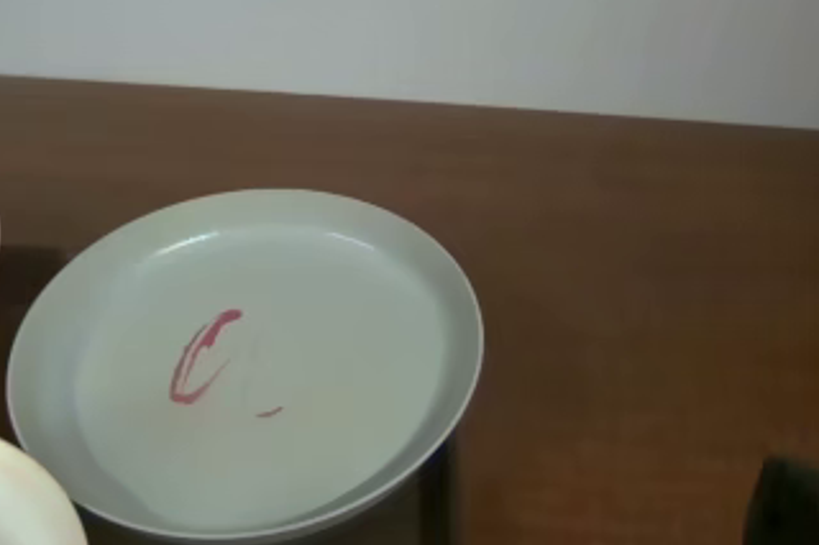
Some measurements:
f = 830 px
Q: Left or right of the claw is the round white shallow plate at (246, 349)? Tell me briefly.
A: Hmm, left.
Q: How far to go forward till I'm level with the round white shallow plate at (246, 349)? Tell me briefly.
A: 0.219m more.
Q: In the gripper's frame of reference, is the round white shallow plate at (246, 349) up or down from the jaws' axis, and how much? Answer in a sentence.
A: Shift 0.136m down.
